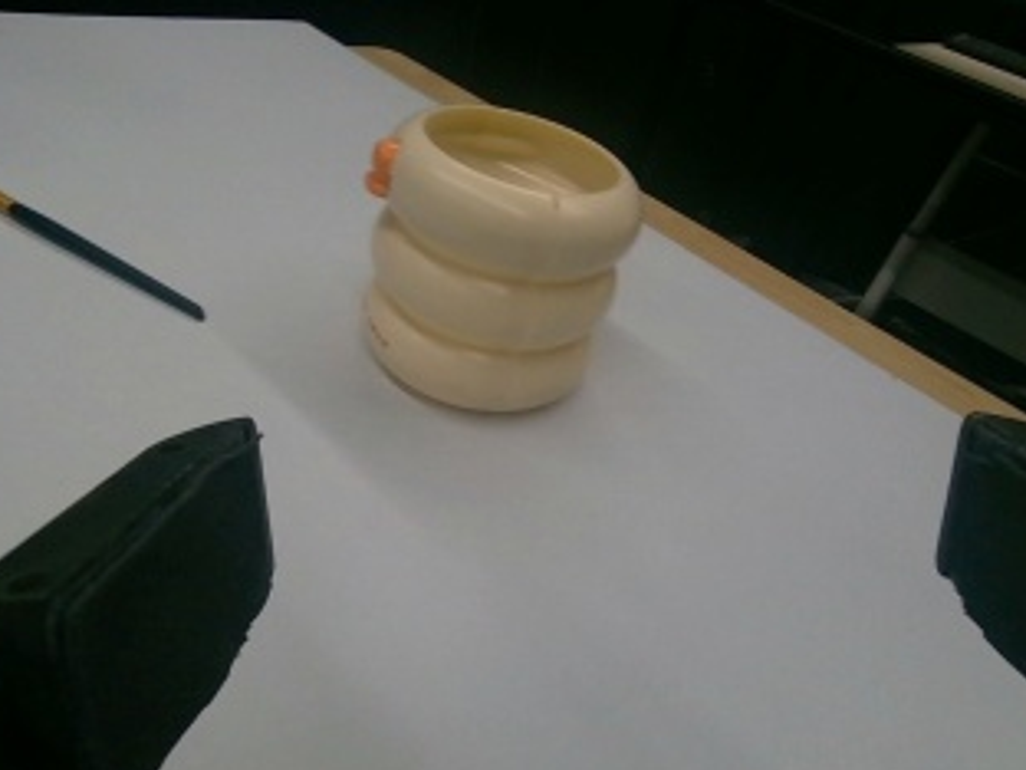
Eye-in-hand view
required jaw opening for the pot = 96 mm
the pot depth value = 251 mm
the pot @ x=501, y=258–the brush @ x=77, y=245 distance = 198 mm
